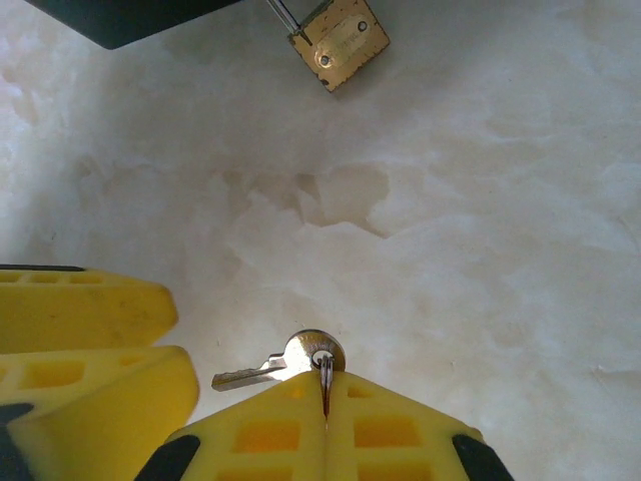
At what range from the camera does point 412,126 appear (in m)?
0.150

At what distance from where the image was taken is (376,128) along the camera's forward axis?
155mm

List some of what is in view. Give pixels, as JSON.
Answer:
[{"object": "silvery key", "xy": [262, 369]}]

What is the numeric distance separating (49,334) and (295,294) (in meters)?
0.086

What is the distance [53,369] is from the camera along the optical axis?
0.261ft

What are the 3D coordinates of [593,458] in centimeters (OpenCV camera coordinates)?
(8.6, 6.7, 12.3)

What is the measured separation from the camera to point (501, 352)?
0.134 m

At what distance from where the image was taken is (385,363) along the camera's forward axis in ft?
0.486

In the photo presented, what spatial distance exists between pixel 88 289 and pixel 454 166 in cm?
13.2

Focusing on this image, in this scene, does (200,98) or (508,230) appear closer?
(508,230)

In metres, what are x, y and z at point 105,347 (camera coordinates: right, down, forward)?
(-0.072, 0.034, 0.131)

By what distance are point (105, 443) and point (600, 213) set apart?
5.84 inches

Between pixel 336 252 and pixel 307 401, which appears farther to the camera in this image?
pixel 336 252

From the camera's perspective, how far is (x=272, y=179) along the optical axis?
0.558 feet

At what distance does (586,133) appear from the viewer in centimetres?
12.9

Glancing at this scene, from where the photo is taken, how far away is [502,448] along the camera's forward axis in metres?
0.132

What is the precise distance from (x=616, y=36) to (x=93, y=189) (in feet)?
0.772

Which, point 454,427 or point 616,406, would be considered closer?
point 454,427
